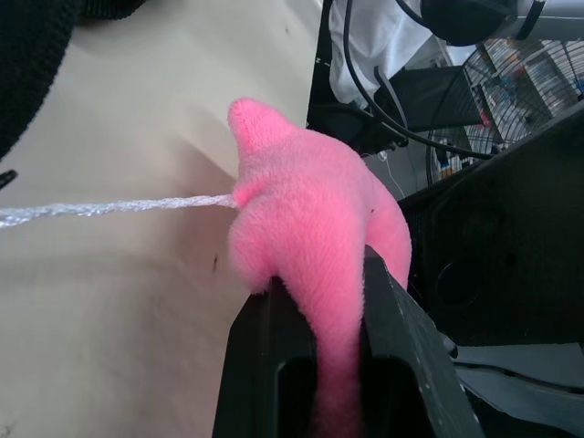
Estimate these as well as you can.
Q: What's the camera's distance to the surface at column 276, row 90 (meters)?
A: 0.205 meters
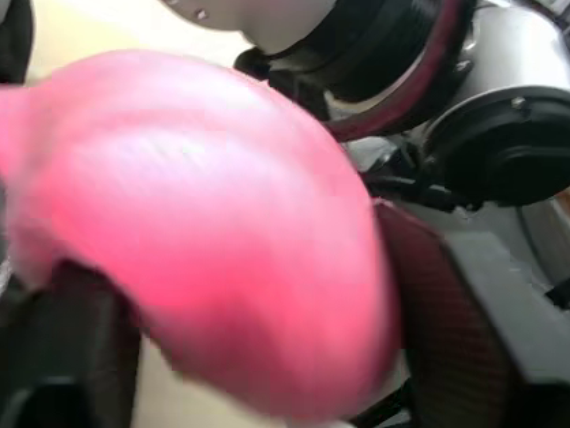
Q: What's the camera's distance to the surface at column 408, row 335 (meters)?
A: 0.080 meters
